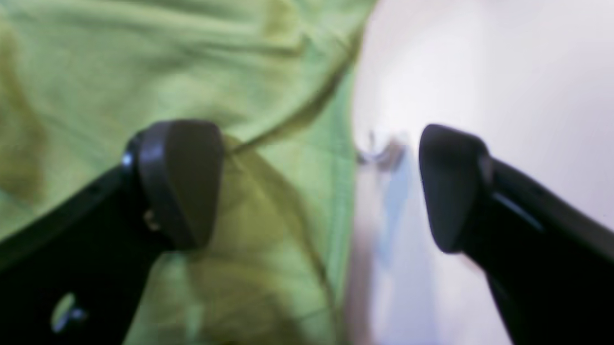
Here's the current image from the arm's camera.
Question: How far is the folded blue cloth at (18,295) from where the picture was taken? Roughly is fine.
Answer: This photo doesn't show any folded blue cloth.

